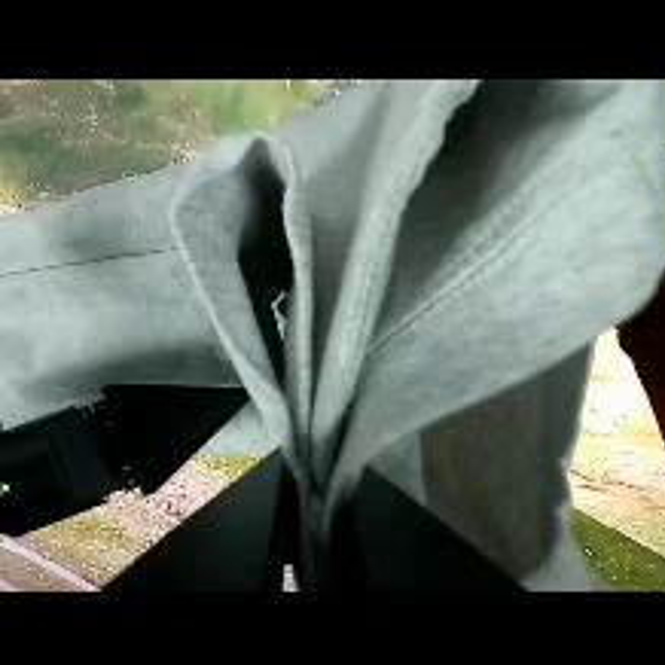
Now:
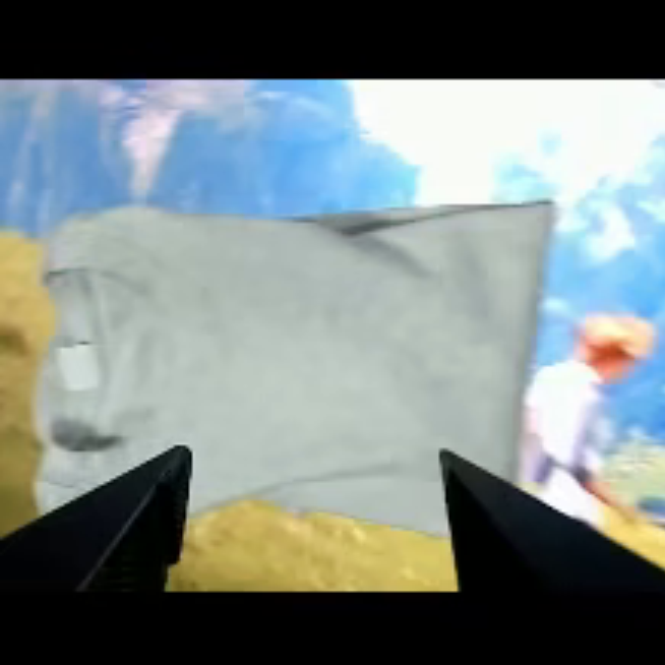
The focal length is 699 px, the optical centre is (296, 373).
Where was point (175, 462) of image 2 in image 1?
on the gripper
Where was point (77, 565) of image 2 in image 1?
on the gripper
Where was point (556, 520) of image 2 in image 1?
on the gripper
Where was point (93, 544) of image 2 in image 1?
on the gripper
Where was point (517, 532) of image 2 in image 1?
on the gripper
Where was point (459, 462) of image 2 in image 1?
on the gripper
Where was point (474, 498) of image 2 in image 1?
on the gripper
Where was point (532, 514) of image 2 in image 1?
on the gripper
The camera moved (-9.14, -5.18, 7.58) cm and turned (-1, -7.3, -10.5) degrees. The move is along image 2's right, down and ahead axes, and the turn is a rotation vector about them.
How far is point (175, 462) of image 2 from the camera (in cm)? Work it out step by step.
In image 1: it moves with the camera, so can't triangulate
Depth by eye ≈ 15.3 cm
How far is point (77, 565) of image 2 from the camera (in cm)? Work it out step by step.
In image 1: it moves with the camera, so can't triangulate
Depth by eye ≈ 10.8 cm
